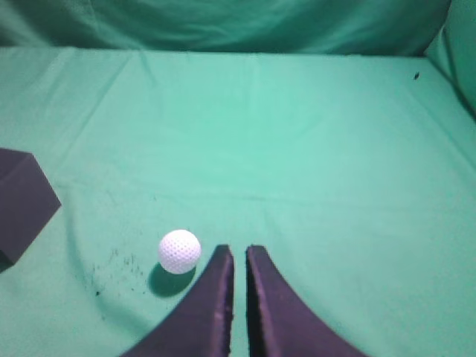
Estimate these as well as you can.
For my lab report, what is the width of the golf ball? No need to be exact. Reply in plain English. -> Maybe 0.04 m.
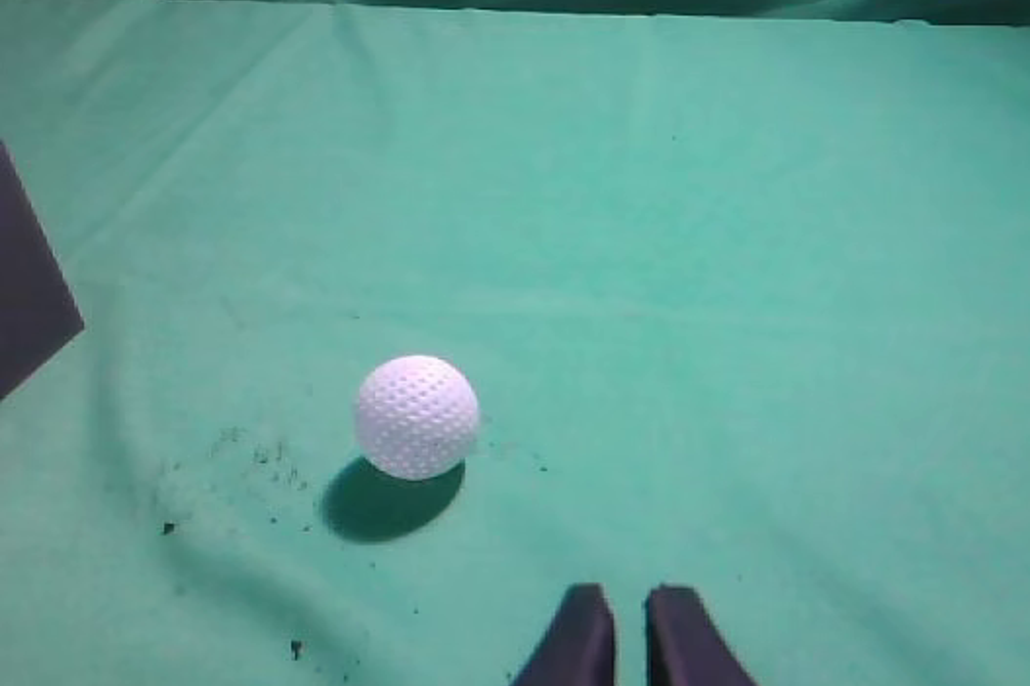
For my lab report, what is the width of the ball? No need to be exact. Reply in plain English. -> Maybe 0.04 m.
